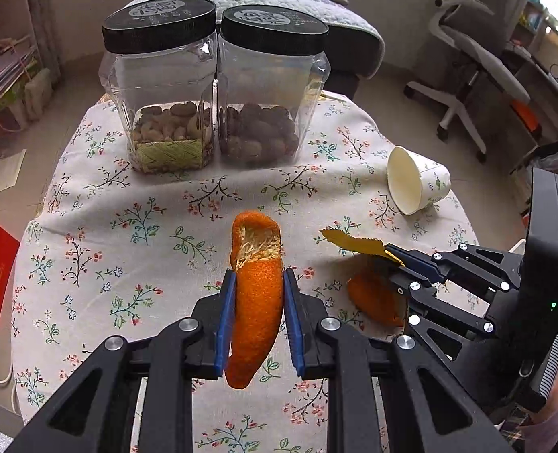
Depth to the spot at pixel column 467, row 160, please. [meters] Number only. 0.909
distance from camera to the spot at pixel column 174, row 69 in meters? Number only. 0.141
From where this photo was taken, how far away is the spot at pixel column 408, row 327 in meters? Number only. 0.123
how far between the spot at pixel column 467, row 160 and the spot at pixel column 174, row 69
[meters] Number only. 1.270
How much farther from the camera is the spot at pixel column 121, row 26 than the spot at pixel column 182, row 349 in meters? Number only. 0.036
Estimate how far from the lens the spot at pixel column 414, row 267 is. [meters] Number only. 0.167
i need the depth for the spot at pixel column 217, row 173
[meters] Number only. 0.254
